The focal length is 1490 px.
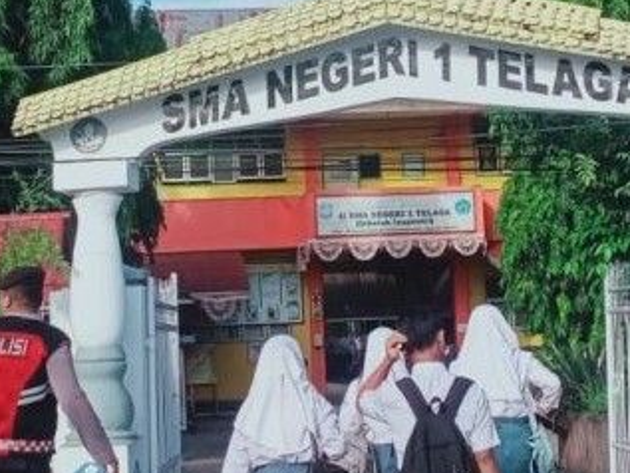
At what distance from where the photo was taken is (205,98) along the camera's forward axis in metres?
12.7

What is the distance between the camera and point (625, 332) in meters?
14.0

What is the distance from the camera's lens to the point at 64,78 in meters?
21.6

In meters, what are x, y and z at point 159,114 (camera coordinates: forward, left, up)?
(12.88, 1.33, 1.05)

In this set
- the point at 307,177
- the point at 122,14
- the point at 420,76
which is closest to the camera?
the point at 420,76

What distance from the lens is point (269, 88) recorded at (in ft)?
41.5

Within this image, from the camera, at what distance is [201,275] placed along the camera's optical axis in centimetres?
3243

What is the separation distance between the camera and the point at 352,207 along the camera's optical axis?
31401 millimetres

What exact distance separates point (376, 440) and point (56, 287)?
780 centimetres

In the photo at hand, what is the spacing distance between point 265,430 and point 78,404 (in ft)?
3.16

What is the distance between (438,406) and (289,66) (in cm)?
700

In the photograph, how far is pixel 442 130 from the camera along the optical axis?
3121cm

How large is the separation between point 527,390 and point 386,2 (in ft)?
15.4

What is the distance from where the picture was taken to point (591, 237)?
16.3 metres

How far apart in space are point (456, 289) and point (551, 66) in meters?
19.6

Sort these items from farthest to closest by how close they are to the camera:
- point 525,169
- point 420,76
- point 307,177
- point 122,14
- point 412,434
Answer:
point 307,177
point 122,14
point 525,169
point 420,76
point 412,434

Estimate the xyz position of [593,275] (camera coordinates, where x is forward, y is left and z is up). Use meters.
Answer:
(16.52, -3.09, -0.43)

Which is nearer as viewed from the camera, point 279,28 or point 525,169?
point 279,28

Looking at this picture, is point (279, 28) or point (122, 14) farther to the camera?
point (122, 14)

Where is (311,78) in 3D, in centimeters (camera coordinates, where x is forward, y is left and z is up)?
(1254, 3, 132)

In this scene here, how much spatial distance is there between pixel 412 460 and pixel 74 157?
303 inches

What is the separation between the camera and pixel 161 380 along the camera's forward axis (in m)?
14.2
